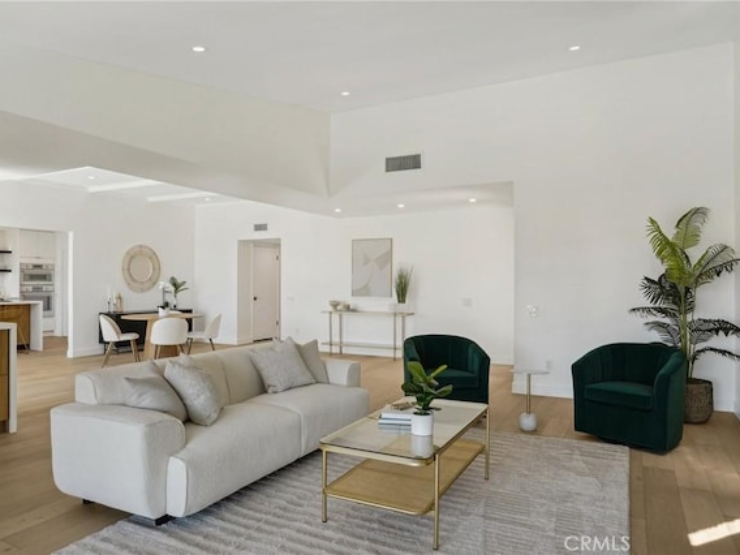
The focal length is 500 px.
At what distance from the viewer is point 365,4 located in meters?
3.61

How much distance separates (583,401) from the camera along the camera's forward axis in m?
4.09

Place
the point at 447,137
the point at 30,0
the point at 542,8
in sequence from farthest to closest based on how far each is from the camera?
the point at 447,137, the point at 542,8, the point at 30,0

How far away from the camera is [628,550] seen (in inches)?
94.0

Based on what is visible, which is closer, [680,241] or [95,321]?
[680,241]

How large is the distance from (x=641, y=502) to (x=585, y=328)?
2623 mm

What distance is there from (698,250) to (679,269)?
0.63 m

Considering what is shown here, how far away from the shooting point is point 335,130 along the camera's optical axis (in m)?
6.70

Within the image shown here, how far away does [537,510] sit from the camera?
2.80 metres

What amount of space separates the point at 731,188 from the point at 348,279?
219 inches

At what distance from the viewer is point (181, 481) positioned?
2.54 meters

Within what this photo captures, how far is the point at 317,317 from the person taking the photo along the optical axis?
9091 mm

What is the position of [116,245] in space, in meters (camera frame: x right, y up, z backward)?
(-4.49, 0.57, -8.97)

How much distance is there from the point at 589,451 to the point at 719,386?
209 centimetres

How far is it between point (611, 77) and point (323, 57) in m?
2.99

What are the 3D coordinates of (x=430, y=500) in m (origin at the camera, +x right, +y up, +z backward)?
(0.30, -1.12, -2.53)

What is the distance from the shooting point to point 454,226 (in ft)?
25.8

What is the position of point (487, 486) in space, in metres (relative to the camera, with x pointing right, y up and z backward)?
(0.73, -1.30, -3.13)

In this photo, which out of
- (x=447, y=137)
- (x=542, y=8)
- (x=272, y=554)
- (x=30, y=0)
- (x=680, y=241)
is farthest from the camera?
(x=447, y=137)

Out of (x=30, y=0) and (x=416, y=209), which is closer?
(x=30, y=0)

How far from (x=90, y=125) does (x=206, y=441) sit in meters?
2.73

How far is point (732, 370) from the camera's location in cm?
482

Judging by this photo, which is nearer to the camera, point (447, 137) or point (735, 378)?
point (735, 378)
